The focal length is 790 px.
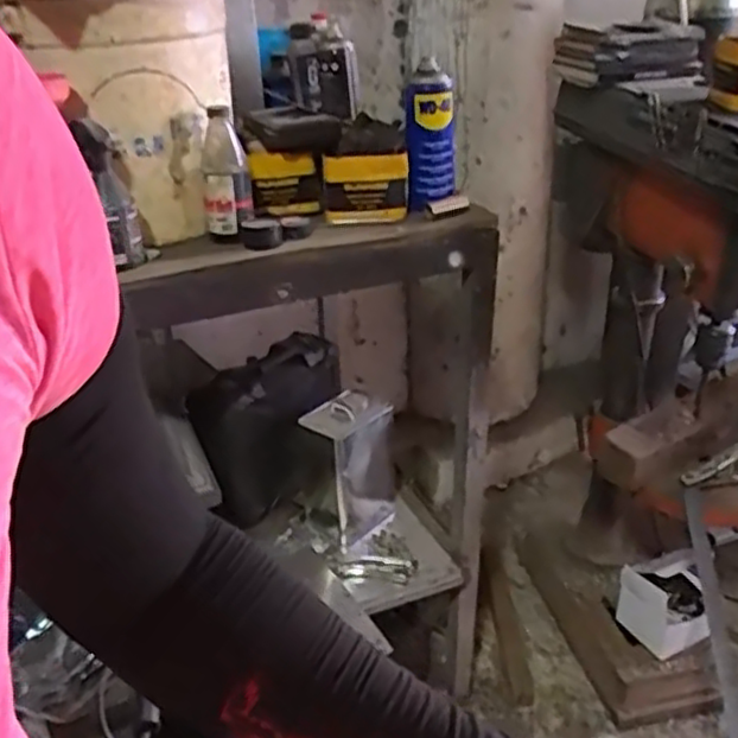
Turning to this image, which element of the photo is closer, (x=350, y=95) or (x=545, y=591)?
(x=350, y=95)

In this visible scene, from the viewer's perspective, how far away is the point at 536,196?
210.8 centimetres

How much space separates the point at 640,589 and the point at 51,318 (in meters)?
1.592

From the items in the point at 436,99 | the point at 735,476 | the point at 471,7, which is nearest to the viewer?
the point at 436,99

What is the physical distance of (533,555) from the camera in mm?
1987

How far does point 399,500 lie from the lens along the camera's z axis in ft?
5.236

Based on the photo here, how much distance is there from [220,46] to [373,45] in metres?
1.031

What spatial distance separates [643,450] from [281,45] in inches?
38.40

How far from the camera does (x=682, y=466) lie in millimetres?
1396

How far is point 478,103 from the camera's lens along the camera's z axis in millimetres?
1927

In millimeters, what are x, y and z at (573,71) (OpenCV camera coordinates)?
(382, -555, 1471)

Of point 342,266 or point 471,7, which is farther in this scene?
point 471,7

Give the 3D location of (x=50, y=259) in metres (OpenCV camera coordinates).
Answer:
(-0.100, -0.035, 0.248)

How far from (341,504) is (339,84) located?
0.733 metres

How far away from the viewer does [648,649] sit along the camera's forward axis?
63.65 inches

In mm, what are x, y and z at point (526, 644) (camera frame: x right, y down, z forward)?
(366, 642, 1835)

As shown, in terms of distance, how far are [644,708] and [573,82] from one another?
1215 millimetres

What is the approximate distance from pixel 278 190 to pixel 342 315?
50.02 inches

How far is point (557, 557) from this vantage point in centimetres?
191.1

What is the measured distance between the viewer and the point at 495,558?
2083mm

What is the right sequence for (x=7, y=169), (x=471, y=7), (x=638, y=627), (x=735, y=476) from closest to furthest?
1. (x=7, y=169)
2. (x=735, y=476)
3. (x=638, y=627)
4. (x=471, y=7)

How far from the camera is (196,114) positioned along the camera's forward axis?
1.006 metres

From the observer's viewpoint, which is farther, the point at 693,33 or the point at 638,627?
the point at 638,627
